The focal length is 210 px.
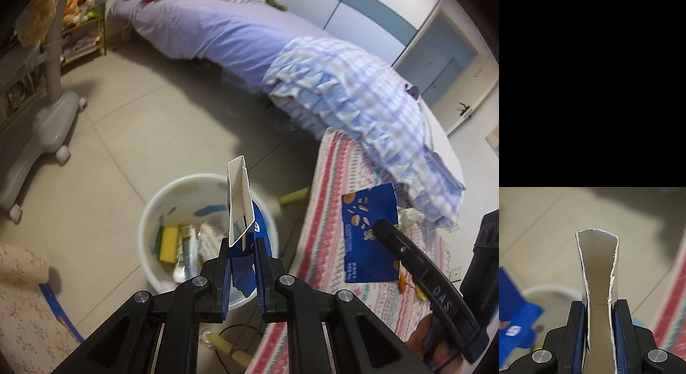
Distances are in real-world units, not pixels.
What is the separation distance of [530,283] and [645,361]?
29.78 inches

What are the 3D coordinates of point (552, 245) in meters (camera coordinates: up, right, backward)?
(0.131, -0.153, -0.845)

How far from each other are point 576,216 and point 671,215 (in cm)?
37.2

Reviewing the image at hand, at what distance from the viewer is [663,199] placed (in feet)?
2.462

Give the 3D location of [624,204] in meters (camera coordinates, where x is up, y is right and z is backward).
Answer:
(0.284, 0.120, -0.811)

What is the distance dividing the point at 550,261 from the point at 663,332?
0.632m

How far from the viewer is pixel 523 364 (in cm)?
7.3

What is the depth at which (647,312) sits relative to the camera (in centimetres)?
58.6

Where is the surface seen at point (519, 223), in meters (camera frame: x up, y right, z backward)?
(0.261, -0.346, -1.004)

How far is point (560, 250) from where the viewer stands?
81.8cm

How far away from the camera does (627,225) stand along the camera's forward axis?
753 millimetres

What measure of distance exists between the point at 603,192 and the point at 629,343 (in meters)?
0.893

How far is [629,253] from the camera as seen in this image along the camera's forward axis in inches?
27.57

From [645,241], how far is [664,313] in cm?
49.3

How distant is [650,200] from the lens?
0.770 meters

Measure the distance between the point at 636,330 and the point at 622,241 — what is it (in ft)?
2.166

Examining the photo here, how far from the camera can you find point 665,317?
234 millimetres

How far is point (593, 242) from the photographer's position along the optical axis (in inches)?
4.57
